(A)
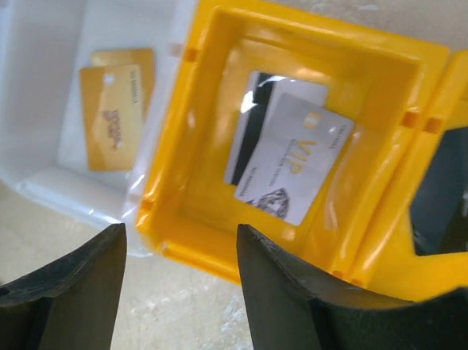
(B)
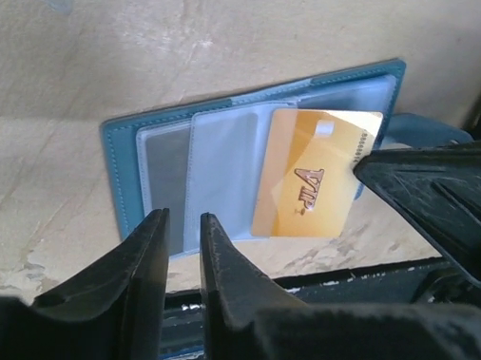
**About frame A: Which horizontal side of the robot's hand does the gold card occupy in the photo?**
left

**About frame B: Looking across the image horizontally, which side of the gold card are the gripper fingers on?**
left

